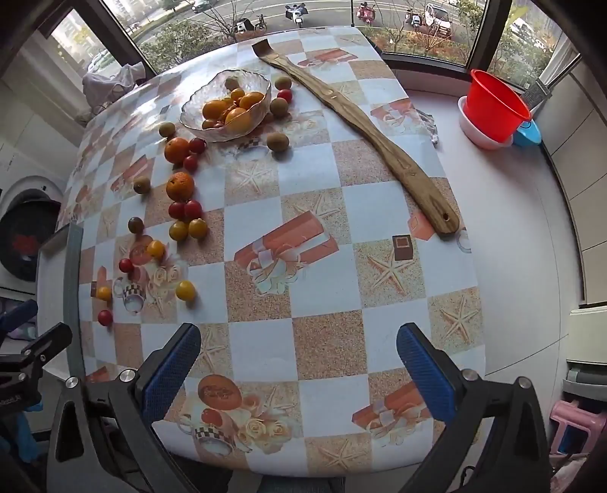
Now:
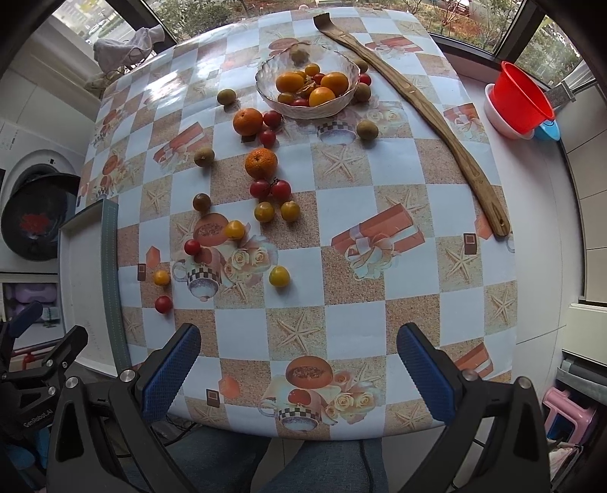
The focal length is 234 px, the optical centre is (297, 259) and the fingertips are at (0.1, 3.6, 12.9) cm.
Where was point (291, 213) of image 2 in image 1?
[196, 230]
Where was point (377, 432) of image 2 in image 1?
[301, 469]
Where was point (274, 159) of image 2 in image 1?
[190, 181]
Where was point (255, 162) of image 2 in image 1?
[171, 186]
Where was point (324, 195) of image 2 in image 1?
[231, 211]
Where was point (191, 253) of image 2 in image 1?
[125, 271]
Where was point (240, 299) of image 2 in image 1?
[159, 314]
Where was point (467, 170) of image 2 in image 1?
[395, 164]
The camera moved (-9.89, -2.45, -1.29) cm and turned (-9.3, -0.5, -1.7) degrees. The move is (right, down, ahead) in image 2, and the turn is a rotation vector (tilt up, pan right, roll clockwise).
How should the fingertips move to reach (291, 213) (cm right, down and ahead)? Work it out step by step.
Same point in image 1: (196, 230)
Lens distortion: too large to triangulate
Depth by eye ≈ 24.1 cm
Right of the camera = (x - centre x) * depth / focal length = (291 - 297) * 24.1 / 234 = -0.6 cm
Down from the camera = (y - centre y) * depth / focal length = (213 - 259) * 24.1 / 234 = -4.7 cm
Offset = (right, down, depth) - fingertips = (-0.6, -4.7, 24.1) - (0.1, 3.6, 12.9) = (-0.7, -8.3, 11.2) cm
Would closing now pinch that exact spot? no
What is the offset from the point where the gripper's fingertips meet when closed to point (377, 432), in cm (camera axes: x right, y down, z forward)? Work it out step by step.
Same point in image 1: (301, 469)
Lens distortion: too large to triangulate
Depth by eye ≈ 21.7 cm
Right of the camera ≈ 9.9 cm
Down from the camera ≈ 21.4 cm
Offset = (right, down, depth) - fingertips = (9.9, 21.4, 21.7) - (0.1, 3.6, 12.9) = (9.8, 17.8, 8.8) cm
Would closing now pinch that exact spot? no
